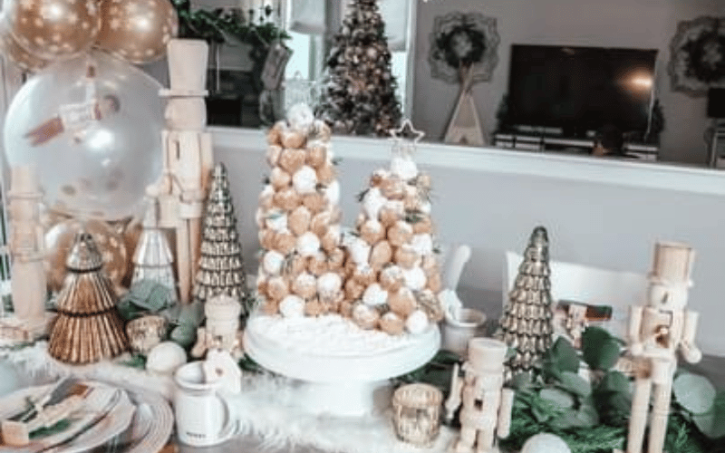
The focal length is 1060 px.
the white cake stand seen at (336, 360) maximum length	0.33 m
width of the wooden block figure seen at (186, 157) in scene	0.10 m
Euclidean distance the wooden block figure seen at (186, 157) to the gold balloon seen at (101, 240)	0.33 m
